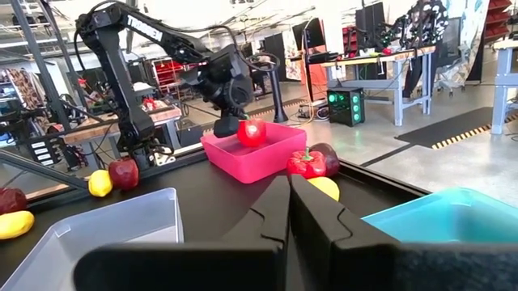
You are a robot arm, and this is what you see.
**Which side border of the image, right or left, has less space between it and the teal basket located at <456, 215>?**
Right

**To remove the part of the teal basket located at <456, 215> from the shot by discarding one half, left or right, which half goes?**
Right

